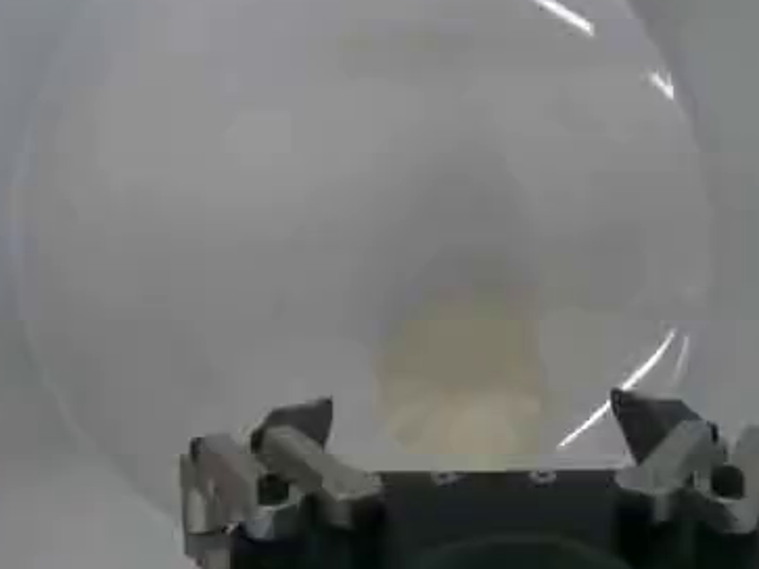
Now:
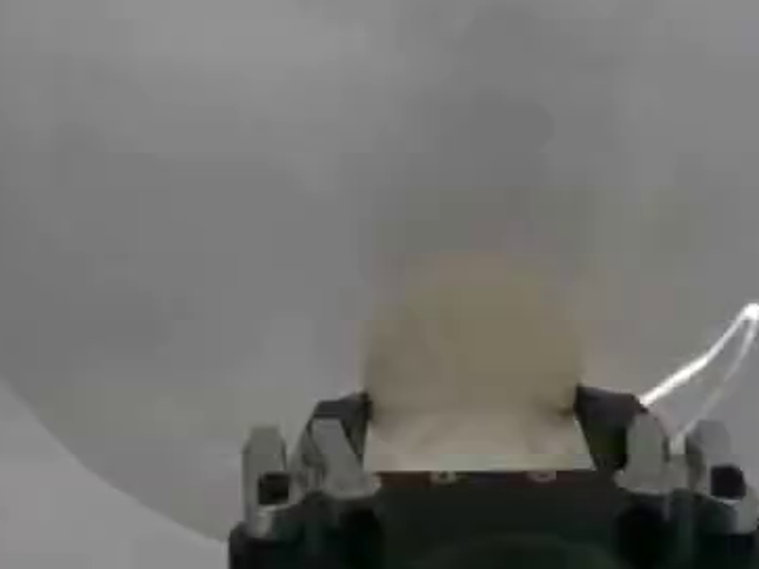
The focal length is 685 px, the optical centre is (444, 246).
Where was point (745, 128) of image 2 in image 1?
[649, 179]
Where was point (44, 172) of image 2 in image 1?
[126, 313]
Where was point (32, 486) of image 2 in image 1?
[149, 556]
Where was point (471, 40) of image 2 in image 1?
[426, 154]
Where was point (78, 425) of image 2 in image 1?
[178, 502]
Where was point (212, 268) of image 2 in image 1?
[260, 363]
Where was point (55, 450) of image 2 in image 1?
[163, 525]
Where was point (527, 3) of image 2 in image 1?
[463, 117]
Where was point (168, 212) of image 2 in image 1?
[220, 326]
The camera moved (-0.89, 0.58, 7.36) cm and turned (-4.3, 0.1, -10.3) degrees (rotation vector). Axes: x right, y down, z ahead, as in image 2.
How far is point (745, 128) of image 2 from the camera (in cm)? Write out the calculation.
Match in image 1: (649, 179)
Lens distortion: small
Corrected for the turn = (649, 179) rotated by (4.3, -0.1, 10.3) degrees = (663, 165)
Parallax in x = 663 - 745 = -82 px
Pixels from centre = 663 - 444 = 219 px
Depth = (focal length * move right - pixels from centre * move ahead) / parallax = (685 * (-0.89) - 219 * 7.36) / (-82) = (-609.65 - 1611.84) / (-82) = -2221.49 / (-82) = 27.1 cm
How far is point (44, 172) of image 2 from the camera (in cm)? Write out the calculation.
Match in image 1: (126, 313)
Lens distortion: small
Corrected for the turn = (126, 313) rotated by (4.3, -0.1, 10.3) degrees = (123, 204)
Parallax in x = 123 - 44 = 79 px
Pixels from centre = 123 - 444 = -321 px
Depth = (focal length * move right - pixels from centre * move ahead) / parallax = (685 * (-0.89) - (-321) * 7.36) / 79 = (-609.65 - (-2362.56)) / 79 = 1752.91 / 79 = 22.2 cm
